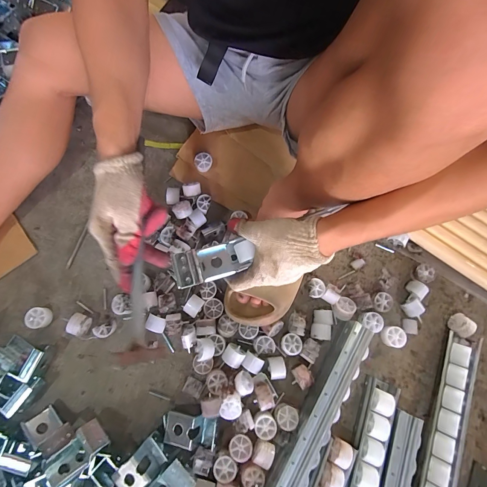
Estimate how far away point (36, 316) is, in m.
0.507
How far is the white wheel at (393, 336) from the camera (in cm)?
53.0
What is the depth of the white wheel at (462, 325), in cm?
53.7
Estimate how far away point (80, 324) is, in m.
0.502
